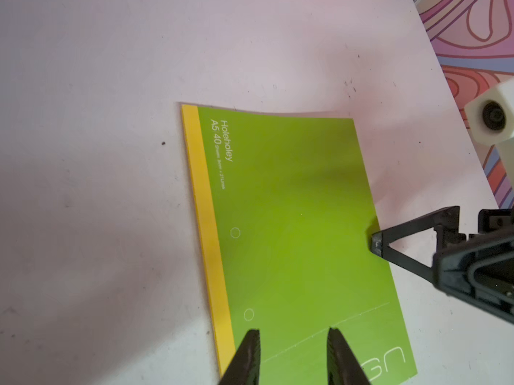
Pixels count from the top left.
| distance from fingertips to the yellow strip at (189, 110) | 14.3 centimetres |
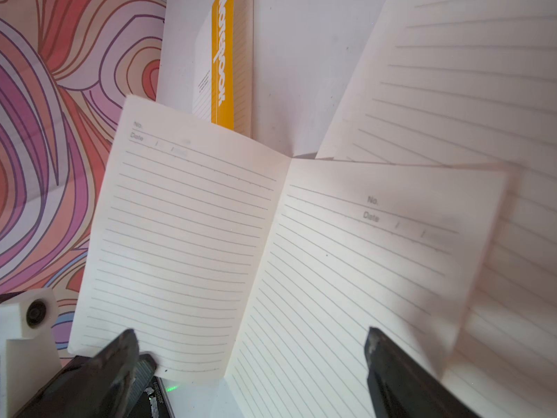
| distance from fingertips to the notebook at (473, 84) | 14.7 centimetres |
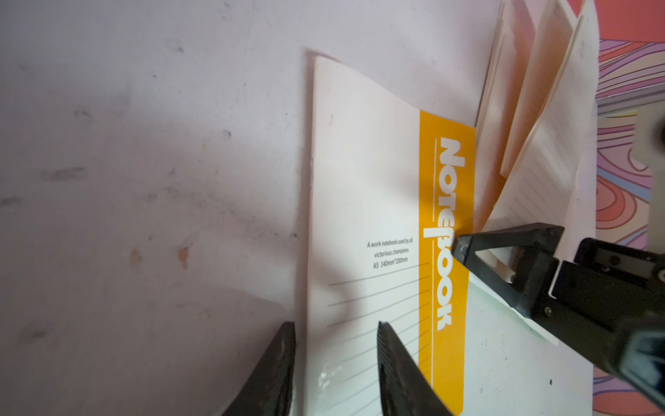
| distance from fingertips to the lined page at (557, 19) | 31.6 centimetres |
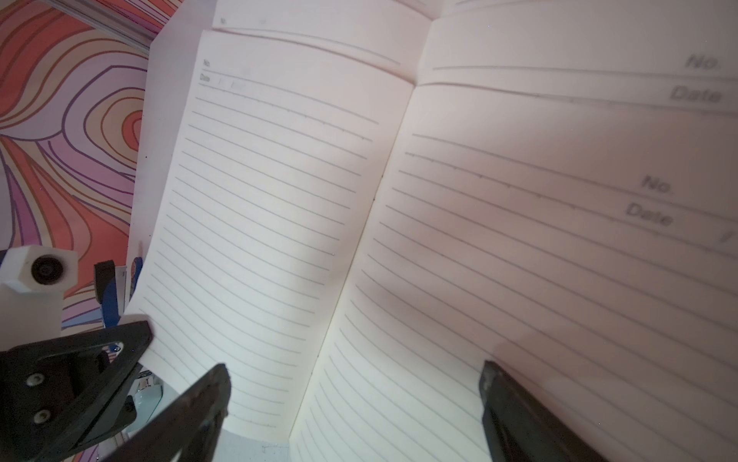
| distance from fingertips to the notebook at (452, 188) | 7.9 centimetres |
